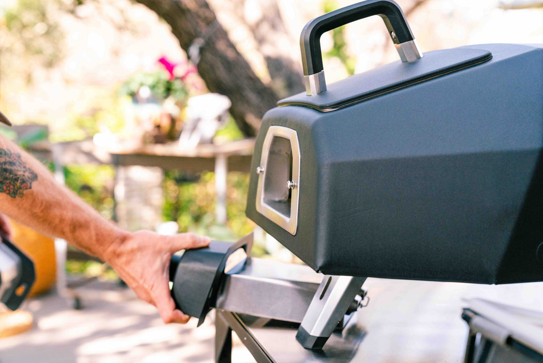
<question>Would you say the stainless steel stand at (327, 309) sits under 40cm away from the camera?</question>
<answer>No</answer>
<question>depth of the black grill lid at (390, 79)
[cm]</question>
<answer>67cm</answer>
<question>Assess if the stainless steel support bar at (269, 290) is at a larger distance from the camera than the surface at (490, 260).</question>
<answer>Yes</answer>
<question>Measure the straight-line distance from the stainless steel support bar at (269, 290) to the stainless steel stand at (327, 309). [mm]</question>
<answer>82mm</answer>
